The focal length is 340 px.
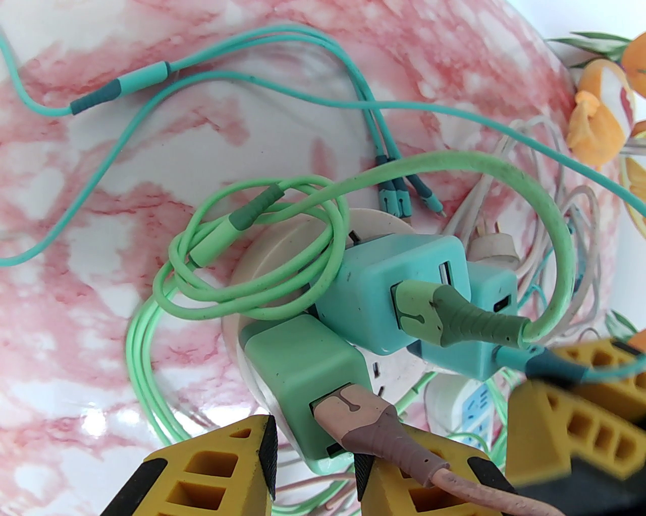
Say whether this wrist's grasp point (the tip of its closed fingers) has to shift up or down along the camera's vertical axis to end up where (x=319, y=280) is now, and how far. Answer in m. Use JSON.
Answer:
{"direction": "up", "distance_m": 0.040}

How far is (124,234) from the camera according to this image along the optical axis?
119mm

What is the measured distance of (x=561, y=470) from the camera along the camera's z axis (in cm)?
6.1

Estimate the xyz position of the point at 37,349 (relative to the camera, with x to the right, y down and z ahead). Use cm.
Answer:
(-12.0, 3.9, 10.4)

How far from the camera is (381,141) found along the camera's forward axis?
163 millimetres

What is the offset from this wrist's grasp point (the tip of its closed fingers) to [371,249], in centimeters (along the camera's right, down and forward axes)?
(2.2, -4.9, 0.7)

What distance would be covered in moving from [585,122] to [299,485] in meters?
0.404

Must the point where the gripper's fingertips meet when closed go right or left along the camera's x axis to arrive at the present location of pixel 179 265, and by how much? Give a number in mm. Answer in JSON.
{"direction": "left", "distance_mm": 39}

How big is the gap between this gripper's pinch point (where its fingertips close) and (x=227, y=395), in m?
0.070

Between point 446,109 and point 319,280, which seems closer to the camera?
point 319,280

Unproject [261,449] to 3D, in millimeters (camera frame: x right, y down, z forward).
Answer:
(-12, 45, 71)

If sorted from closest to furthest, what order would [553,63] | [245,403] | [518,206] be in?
[245,403], [518,206], [553,63]

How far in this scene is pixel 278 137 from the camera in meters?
0.141

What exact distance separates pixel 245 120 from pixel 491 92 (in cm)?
19.0

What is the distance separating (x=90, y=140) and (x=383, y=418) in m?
0.137

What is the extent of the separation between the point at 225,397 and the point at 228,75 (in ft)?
0.478

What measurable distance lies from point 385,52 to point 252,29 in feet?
0.249

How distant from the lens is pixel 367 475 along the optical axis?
0.231 feet

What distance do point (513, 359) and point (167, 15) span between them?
0.196 meters

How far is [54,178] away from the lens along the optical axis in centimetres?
10.0

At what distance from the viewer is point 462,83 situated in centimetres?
18.9

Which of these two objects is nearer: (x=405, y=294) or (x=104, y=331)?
(x=405, y=294)

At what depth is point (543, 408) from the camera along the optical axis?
0.256ft

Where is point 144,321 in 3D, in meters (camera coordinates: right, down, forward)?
(-0.069, 0.025, 0.125)

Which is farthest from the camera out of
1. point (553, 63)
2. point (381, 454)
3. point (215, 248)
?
point (553, 63)

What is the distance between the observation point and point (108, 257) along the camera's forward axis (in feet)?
0.383

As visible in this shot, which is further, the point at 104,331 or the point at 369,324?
the point at 104,331
